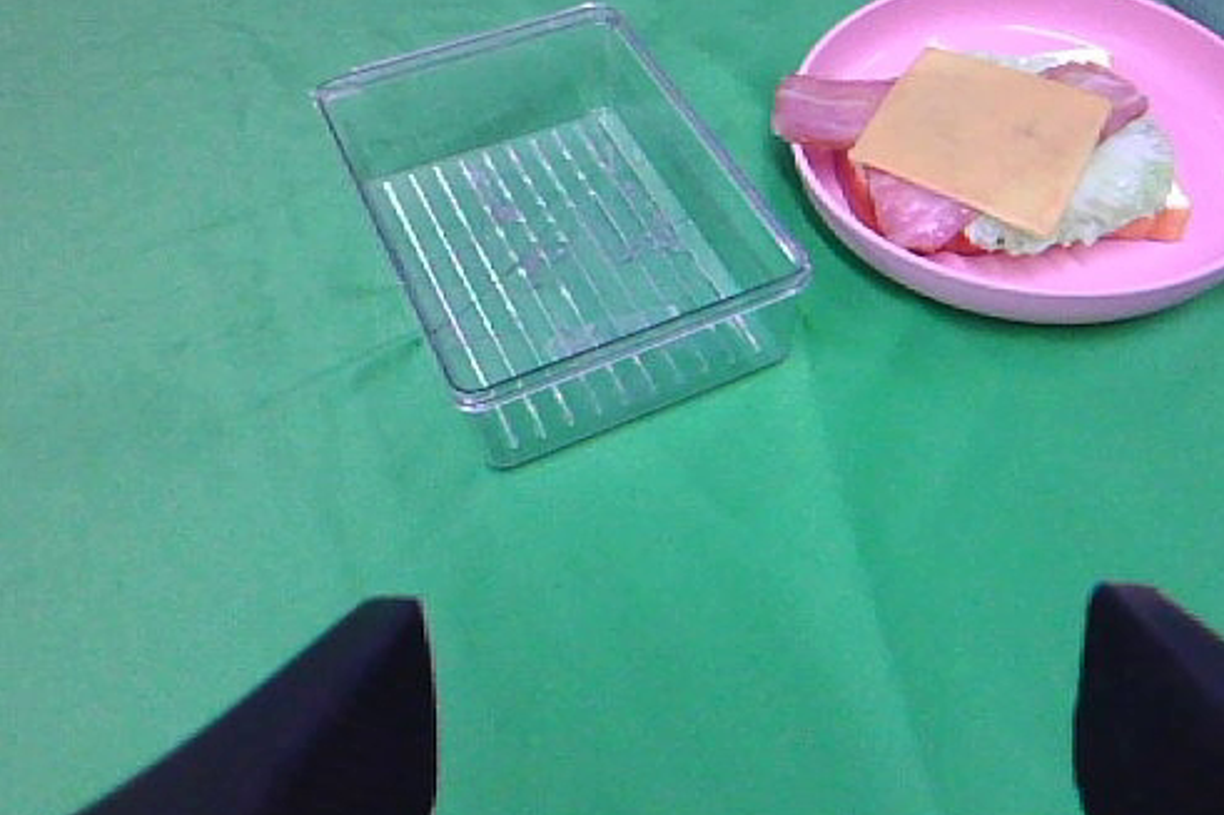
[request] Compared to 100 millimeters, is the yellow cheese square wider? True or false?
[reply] false
